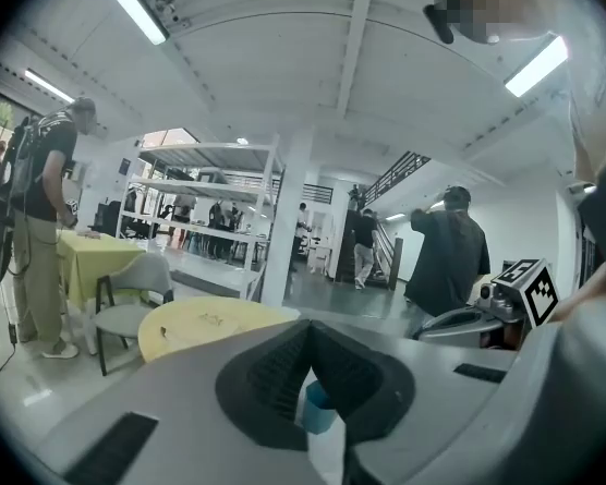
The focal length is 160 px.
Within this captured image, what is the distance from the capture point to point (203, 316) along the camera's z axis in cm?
50.6

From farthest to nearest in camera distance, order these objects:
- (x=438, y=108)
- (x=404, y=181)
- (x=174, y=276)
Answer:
(x=404, y=181) > (x=174, y=276) > (x=438, y=108)

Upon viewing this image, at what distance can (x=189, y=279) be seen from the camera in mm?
2110

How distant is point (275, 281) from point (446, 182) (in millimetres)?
3848

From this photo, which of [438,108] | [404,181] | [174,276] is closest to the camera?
[438,108]

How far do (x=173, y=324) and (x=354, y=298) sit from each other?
2.631 m

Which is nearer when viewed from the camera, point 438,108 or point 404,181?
point 438,108

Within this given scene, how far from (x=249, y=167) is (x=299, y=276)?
2.517 meters

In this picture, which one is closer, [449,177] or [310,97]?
[310,97]

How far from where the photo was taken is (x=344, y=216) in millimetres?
3724

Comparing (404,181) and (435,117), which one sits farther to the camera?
(404,181)

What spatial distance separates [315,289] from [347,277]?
4.602ft

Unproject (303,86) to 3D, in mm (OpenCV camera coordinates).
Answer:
(-19, -1876, 1507)

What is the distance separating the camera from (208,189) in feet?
4.696

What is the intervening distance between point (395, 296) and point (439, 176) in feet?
8.378

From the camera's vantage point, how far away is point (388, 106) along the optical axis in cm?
148.7

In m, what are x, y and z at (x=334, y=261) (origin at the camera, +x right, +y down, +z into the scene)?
(0.740, 0.448, 3.865)

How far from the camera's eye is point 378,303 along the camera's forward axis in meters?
2.440

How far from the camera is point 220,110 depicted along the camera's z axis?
1.898m

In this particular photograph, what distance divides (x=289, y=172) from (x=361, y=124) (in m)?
1.191

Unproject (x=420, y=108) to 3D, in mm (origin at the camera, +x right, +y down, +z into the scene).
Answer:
(1398, -1616, 1341)

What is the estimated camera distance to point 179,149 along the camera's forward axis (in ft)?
4.835

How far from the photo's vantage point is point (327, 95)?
1584 mm
